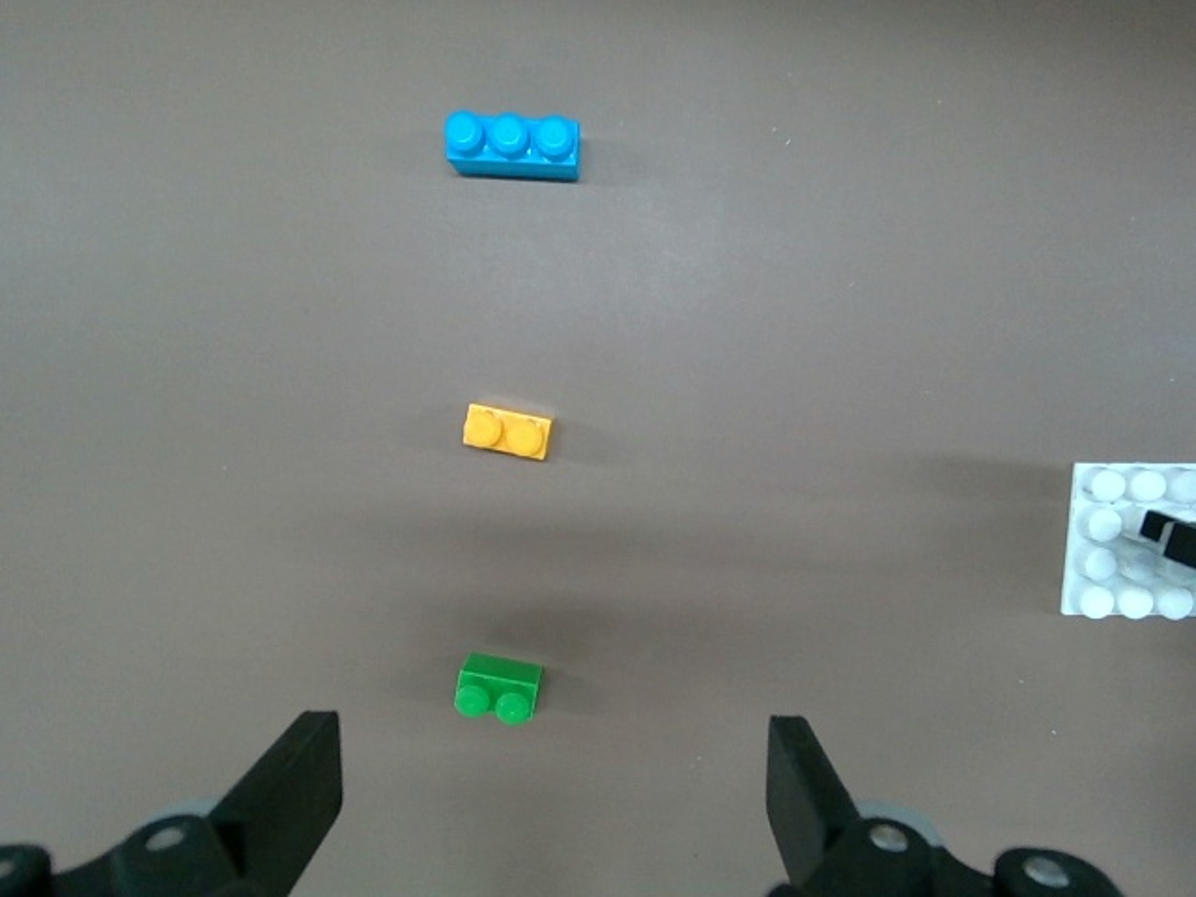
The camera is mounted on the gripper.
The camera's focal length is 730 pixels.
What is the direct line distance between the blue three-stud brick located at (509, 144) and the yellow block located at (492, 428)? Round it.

8 in

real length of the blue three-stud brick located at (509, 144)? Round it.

4 in

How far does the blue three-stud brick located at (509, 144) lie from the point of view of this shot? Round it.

20 in

